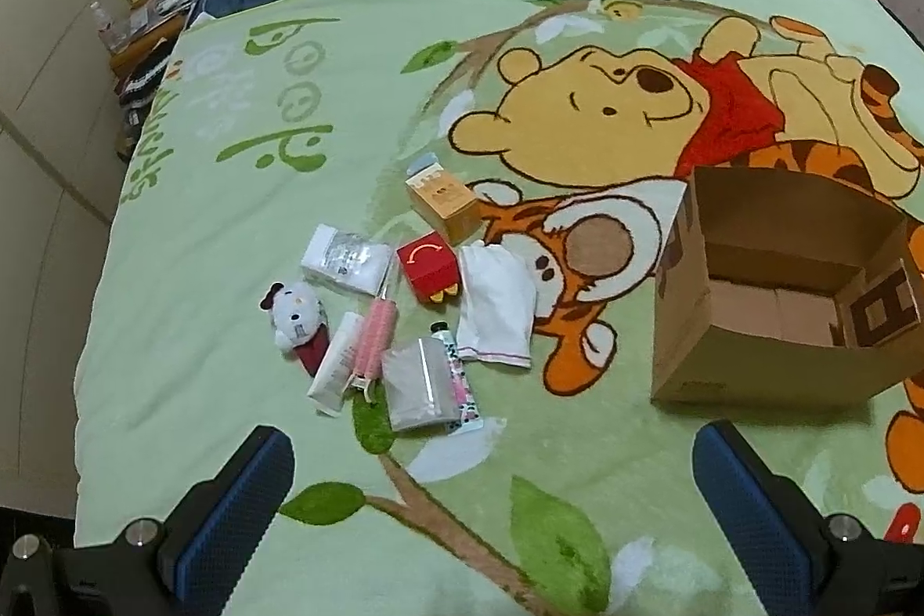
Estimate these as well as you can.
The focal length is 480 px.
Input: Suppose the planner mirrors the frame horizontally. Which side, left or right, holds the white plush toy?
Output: right
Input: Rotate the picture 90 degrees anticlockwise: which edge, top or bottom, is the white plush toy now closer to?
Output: bottom
